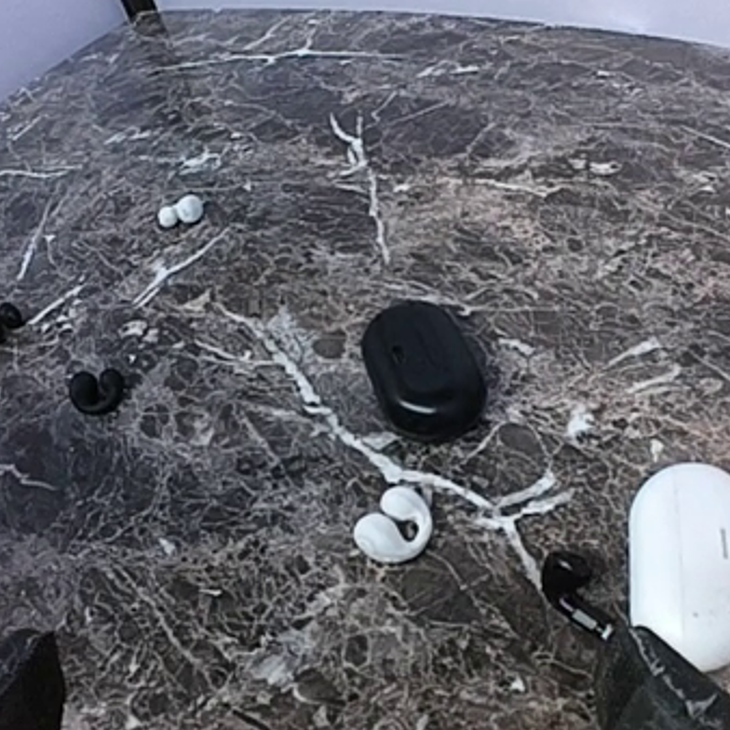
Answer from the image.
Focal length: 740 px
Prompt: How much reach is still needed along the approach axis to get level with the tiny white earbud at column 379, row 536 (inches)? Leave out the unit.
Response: 4.5

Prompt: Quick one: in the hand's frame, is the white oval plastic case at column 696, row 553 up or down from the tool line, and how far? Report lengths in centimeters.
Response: down: 5.6

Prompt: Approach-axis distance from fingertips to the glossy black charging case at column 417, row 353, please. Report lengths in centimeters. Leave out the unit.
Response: 17.6

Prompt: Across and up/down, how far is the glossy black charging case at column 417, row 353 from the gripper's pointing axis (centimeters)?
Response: right: 3.3, then down: 4.7

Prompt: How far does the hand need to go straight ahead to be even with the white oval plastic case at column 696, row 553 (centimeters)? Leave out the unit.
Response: 7.3

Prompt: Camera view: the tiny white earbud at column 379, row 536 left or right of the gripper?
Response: right

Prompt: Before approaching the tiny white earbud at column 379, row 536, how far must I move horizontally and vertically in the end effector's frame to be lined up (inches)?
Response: right: 0.6, then down: 3.2

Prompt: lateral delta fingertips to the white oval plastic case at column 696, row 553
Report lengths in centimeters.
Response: right: 10.4

